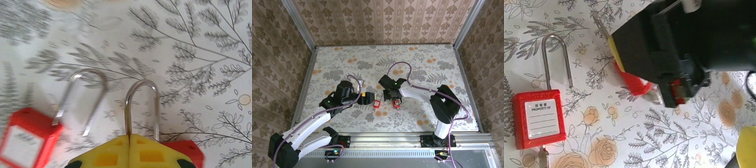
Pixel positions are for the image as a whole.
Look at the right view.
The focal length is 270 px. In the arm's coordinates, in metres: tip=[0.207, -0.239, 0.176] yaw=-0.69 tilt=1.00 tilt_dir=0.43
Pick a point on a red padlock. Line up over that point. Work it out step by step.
Red padlock: pixel (538, 117)
Going straight down, the gripper lands at: (505, 153)
Offset right in the image ≈ 0.018 m
Offset up in the image ≈ 0.028 m
Image right, in the arm's axes = (cos(yaw), sin(yaw)) = (cos(-0.69), sin(-0.69)) = (0.771, -0.637)
Image up, in the arm's axes = (-sin(yaw), cos(yaw)) = (0.637, 0.771)
Move = offset right × image right + offset up × image up = 0.018 × (0.771, -0.637) + 0.028 × (0.637, 0.771) = (0.032, 0.010) m
Target = tip + move = (0.207, -0.239) + (0.032, 0.010) = (0.239, -0.229) m
Length of the move = √(0.032² + 0.010²) = 0.034 m
Lined up before the move (within 0.02 m)? 0.034 ≥ 0.02, so no
